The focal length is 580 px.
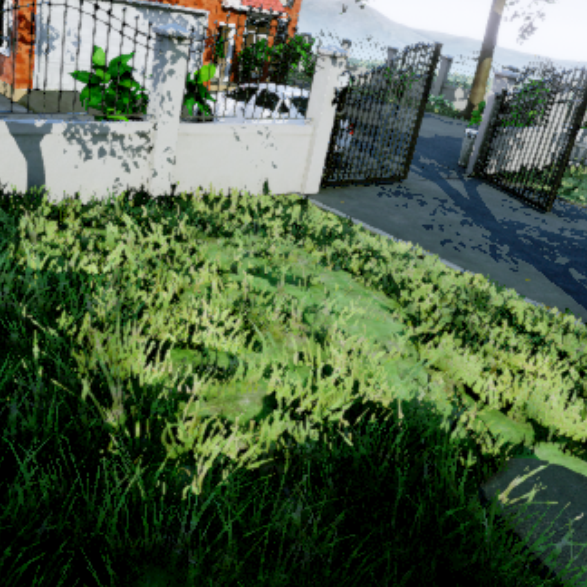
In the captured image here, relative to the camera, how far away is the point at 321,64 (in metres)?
9.71

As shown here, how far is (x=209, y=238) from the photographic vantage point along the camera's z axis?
6945mm

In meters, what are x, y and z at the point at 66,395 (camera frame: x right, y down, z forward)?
(-1.42, 0.62, 3.58)

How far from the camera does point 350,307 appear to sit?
608 cm

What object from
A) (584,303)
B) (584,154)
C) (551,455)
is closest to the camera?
(551,455)

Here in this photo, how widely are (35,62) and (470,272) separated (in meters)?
11.4

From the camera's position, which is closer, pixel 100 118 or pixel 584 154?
pixel 100 118

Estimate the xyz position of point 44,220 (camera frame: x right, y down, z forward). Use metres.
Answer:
(-2.93, -0.87, 6.43)

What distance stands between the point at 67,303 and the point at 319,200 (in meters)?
6.47

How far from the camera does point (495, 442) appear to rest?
4850mm

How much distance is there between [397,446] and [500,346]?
2516 mm

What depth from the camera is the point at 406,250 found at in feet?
27.6

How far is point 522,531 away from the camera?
4.18 meters

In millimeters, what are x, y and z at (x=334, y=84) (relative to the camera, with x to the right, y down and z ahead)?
(692, -3665, 9818)

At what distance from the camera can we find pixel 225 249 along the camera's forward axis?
669 centimetres

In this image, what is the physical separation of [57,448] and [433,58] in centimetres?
1101

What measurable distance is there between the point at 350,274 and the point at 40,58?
10923 mm

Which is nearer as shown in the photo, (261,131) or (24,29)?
(261,131)

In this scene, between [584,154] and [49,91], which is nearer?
[49,91]

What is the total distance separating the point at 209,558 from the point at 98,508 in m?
0.61

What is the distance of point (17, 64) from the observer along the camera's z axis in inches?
505

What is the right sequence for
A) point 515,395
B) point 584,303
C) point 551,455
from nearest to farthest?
1. point 551,455
2. point 515,395
3. point 584,303

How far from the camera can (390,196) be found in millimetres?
11557
